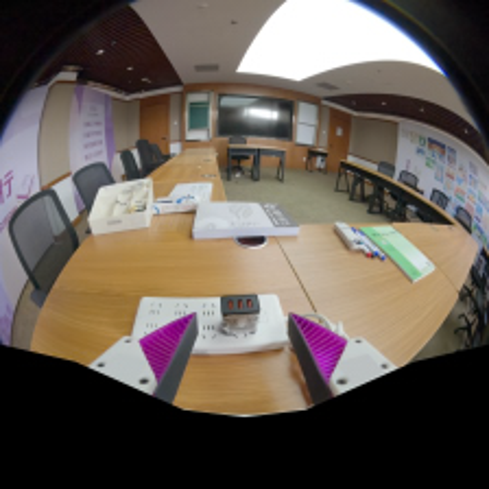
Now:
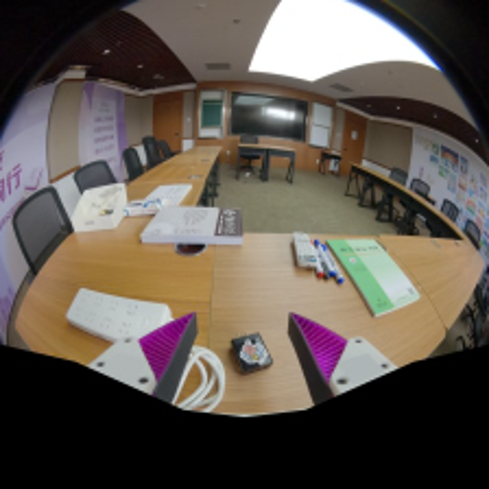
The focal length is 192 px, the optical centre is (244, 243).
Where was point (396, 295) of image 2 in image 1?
[420, 267]
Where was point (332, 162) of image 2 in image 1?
[319, 159]
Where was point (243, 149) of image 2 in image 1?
[233, 150]
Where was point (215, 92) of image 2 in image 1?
[201, 94]
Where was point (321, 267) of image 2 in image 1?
[367, 248]
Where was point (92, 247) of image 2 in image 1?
[127, 248]
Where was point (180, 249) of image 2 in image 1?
[241, 243]
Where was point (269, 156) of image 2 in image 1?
[260, 155]
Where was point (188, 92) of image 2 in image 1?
[175, 95]
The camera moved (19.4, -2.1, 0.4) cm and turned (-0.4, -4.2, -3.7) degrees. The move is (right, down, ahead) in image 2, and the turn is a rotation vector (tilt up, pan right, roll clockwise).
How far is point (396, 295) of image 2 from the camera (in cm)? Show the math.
Same point in image 1: (420, 267)
Lens distortion: too large to triangulate
Depth by eye ≈ 34.1 cm
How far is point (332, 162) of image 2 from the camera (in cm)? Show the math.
Same point in image 1: (319, 159)
Lens distortion: too large to triangulate
Depth by eye ≈ 531.5 cm
